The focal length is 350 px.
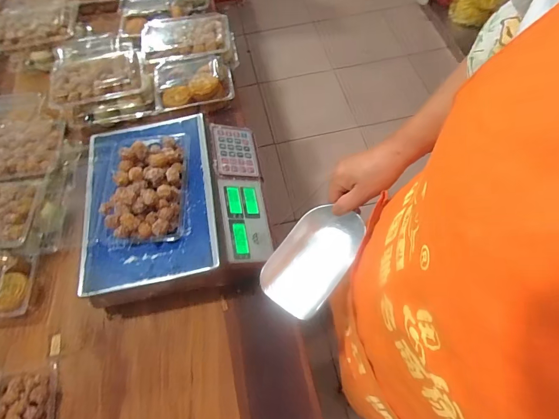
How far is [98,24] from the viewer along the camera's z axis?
0.980m

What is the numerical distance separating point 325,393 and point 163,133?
0.946m

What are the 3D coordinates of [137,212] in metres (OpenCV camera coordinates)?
(-0.228, 0.005, 0.557)

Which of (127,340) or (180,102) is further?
(180,102)

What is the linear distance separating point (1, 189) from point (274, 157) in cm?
104.6

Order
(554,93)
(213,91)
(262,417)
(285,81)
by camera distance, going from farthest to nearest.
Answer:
(285,81) > (213,91) > (262,417) > (554,93)

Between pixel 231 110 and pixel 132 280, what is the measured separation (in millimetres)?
482

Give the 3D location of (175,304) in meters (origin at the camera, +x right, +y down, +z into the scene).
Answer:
(-0.187, 0.170, 0.622)

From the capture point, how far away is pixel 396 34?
1.791 meters

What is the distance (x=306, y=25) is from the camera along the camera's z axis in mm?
1881

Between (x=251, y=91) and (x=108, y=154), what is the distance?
3.866ft

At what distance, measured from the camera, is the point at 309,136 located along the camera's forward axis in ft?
5.387

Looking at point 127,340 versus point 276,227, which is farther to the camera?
point 276,227

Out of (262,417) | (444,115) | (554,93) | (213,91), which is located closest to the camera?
(554,93)

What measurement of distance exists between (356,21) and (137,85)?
4.982ft

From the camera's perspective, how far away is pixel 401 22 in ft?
5.938

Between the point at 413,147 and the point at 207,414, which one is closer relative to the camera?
the point at 413,147

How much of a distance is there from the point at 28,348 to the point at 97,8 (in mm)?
918

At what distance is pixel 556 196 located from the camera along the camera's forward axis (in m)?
0.134

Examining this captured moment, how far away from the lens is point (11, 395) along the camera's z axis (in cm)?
54.1

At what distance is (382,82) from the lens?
1752 mm

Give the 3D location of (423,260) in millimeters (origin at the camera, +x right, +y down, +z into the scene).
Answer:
(89, 31, 214)

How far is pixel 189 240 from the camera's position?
575 millimetres
